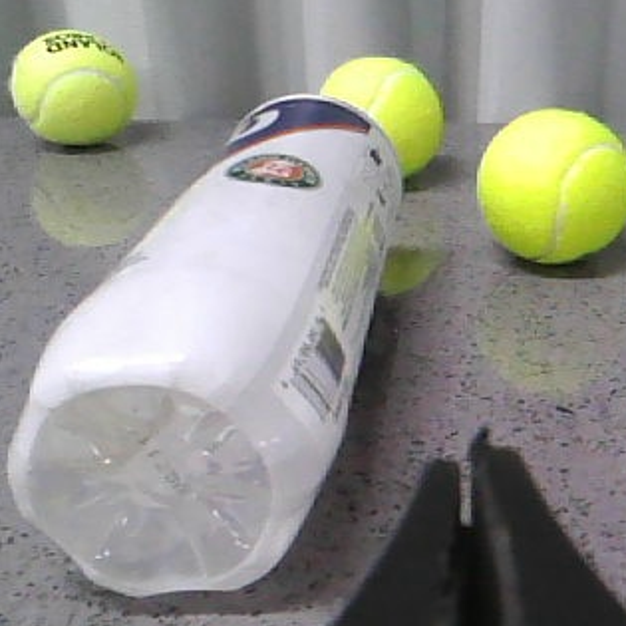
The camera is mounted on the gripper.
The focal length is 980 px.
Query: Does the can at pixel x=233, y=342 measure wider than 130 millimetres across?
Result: No.
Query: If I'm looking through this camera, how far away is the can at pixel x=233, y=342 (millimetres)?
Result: 219 millimetres.
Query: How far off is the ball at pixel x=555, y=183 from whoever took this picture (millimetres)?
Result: 391 millimetres.
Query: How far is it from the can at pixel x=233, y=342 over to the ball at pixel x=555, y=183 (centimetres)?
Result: 20.0 centimetres.
